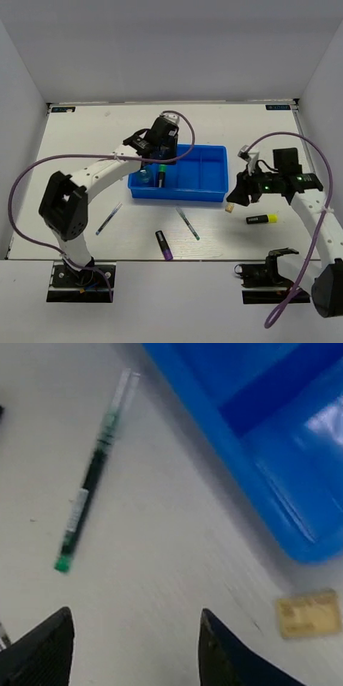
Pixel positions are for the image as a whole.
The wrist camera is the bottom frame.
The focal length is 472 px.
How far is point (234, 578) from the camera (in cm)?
28.2
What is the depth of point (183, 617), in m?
0.29
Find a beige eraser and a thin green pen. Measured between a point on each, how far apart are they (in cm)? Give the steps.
Beige eraser: pixel (307, 613), depth: about 25.5 cm
Thin green pen: pixel (91, 472), depth: about 31.4 cm
Difference in the image plane: about 15.3 cm
Depth difference = 31.4 - 25.5 = 5.9 cm
Distance = sqrt(difference in the image plane^2 + depth difference^2) = sqrt(15.3^2 + 5.9^2) = 16.4 cm
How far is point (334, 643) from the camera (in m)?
0.26
